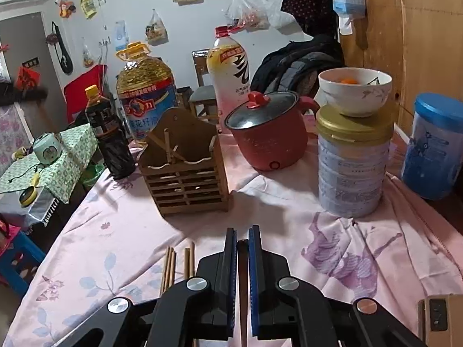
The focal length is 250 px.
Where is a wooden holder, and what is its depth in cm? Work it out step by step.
Location: (185, 171)
Opposite edges: (168, 109), (192, 213)
Span in pixels = sqrt((192 - 168)^2 + (213 - 109)^2) = 107 px
Physical span ≈ 20.5 cm
Distance = focal length * physical span / span in pixels = 250 * 20.5 / 107 = 47.9 cm
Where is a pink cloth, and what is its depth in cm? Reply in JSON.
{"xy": [345, 224], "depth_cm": 40.7}
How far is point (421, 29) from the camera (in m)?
0.421
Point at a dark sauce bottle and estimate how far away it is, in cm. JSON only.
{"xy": [112, 138], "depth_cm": 59.8}
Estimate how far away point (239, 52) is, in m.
0.574
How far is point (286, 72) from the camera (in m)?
1.054
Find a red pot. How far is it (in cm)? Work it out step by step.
Location: (267, 138)
Opposite edges: (243, 157), (302, 97)
Span in pixels = sqrt((302 - 243)^2 + (157 - 97)^2) = 84 px
Physical span ≈ 18.0 cm
Distance = focal length * physical span / span in pixels = 250 * 18.0 / 84 = 53.6 cm
